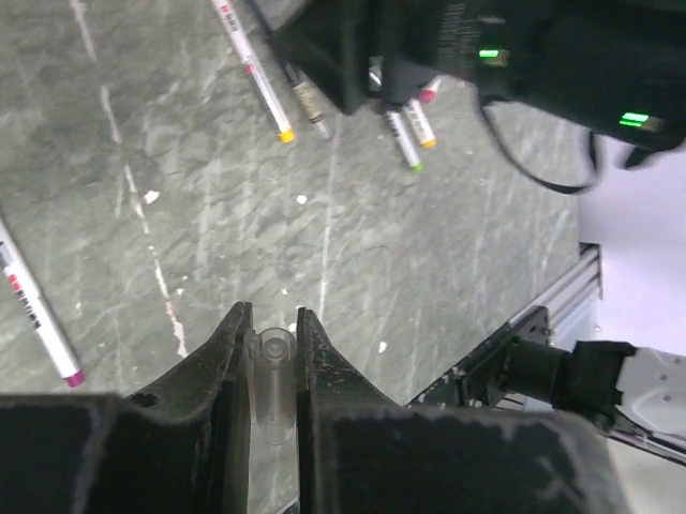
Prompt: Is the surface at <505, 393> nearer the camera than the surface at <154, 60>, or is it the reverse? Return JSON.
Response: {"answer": "surface at <154, 60>"}

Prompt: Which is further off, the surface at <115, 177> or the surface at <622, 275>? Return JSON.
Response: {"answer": "surface at <622, 275>"}

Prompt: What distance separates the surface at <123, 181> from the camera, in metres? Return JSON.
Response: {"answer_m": 0.248}

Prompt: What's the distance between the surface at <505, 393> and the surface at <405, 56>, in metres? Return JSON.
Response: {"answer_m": 0.468}

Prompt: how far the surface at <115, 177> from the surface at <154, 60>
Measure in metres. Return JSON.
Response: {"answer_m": 0.071}

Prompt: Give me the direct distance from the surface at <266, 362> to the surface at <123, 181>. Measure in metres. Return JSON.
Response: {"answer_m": 0.178}

